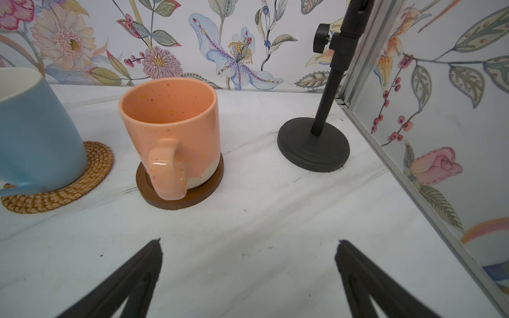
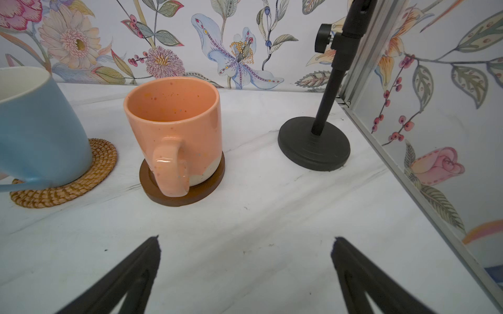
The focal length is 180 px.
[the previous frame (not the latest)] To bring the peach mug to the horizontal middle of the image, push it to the right.
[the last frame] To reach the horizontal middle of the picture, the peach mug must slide right.
